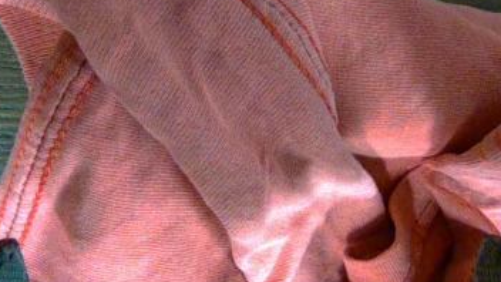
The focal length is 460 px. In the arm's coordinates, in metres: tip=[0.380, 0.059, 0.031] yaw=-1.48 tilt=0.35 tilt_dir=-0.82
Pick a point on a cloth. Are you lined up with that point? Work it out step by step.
Cloth: pixel (298, 124)
Where the gripper would land: (238, 240)
Gap right in the image: about 0.011 m
Gap up in the image: about 0.029 m
Image right, in the arm's axes = (cos(yaw), sin(yaw)) = (cos(-1.48), sin(-1.48)) = (0.091, -0.996)
Image up, in the arm's axes = (-sin(yaw), cos(yaw)) = (0.996, 0.091)
Move = gap right * image right + gap up * image up = 0.011 * (0.091, -0.996) + 0.029 * (0.996, 0.091) = (0.030, -0.008) m
Goal = tip + move = (0.380, 0.059) + (0.030, -0.008) = (0.410, 0.051) m
Length of the move = sqrt(0.030^2 + (-0.008)^2) = 0.031 m
Lined up (within 0.02 m)? 0.031 >= 0.02, so no
